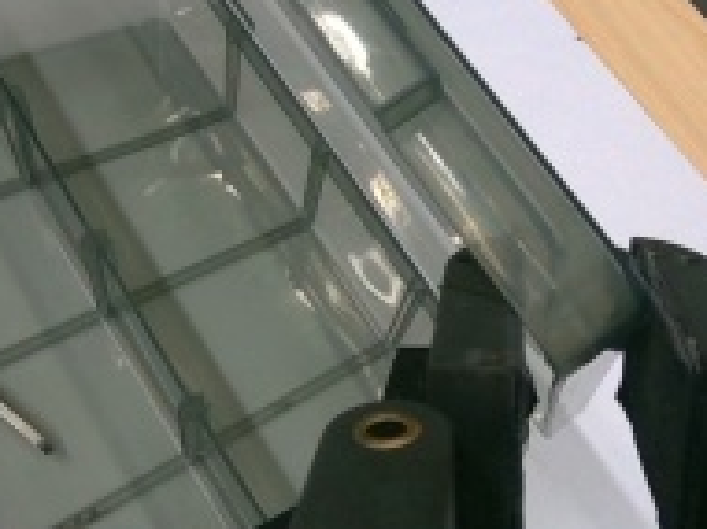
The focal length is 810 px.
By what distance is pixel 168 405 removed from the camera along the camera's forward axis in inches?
9.04

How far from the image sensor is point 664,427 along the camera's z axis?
8.2cm

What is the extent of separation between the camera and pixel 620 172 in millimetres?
297

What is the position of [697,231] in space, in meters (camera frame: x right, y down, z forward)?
(0.131, -0.013, 0.289)

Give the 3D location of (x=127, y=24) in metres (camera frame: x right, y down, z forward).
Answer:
(-0.074, -0.082, 0.290)

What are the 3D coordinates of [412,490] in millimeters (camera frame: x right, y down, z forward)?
(5, 18, 63)

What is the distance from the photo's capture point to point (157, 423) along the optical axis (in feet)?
0.745

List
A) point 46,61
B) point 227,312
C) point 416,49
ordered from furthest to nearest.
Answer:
point 46,61 → point 227,312 → point 416,49

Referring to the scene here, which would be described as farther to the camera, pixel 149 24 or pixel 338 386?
pixel 149 24

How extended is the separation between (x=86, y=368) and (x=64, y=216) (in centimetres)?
4.7

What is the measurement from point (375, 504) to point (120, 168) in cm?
21.8

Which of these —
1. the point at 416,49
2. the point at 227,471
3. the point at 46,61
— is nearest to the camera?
the point at 416,49

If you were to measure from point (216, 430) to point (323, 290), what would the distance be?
0.052 metres

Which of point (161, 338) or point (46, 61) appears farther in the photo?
point (46, 61)

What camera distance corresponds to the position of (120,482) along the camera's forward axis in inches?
8.62

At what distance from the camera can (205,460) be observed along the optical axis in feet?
0.735

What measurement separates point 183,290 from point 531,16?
18.6 centimetres

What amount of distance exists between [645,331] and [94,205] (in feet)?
0.658

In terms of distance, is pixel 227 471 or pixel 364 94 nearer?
pixel 364 94

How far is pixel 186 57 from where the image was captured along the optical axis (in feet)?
0.941

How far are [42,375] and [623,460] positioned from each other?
167 mm

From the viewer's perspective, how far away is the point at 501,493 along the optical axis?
0.250 ft

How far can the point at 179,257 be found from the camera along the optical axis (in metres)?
0.252
